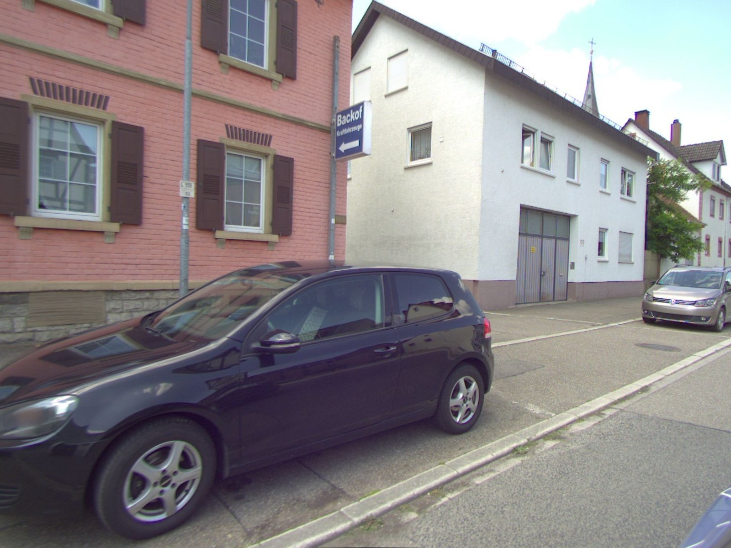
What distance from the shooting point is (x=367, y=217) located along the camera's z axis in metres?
17.6

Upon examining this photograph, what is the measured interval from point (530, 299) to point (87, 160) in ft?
46.2

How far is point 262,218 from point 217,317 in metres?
5.51

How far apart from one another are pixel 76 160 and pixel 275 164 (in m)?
3.34

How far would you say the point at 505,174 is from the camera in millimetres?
14306

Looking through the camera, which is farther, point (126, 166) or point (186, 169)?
point (186, 169)

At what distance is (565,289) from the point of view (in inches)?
710

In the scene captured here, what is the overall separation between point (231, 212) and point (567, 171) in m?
13.4

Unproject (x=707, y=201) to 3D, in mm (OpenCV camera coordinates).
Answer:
(23018, -4732, 30178)

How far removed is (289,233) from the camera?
9.33 metres

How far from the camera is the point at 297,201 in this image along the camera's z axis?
31.1 feet

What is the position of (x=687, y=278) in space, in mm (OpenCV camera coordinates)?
(9611, 126, 13416)

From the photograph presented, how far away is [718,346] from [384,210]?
35.3 feet

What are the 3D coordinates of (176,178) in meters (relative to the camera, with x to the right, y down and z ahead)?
(-3.19, -1.54, 7.66)

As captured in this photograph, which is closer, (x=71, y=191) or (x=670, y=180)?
(x=71, y=191)

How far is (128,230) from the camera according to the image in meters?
7.35

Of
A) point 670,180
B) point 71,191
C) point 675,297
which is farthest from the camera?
point 670,180

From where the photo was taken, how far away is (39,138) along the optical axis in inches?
262

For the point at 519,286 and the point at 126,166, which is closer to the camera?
the point at 126,166

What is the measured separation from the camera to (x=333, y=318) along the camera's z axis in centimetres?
432

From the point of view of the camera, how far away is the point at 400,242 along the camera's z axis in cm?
1618

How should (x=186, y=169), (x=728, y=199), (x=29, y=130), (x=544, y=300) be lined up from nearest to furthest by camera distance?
1. (x=29, y=130)
2. (x=186, y=169)
3. (x=544, y=300)
4. (x=728, y=199)

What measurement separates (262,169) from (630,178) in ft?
64.5
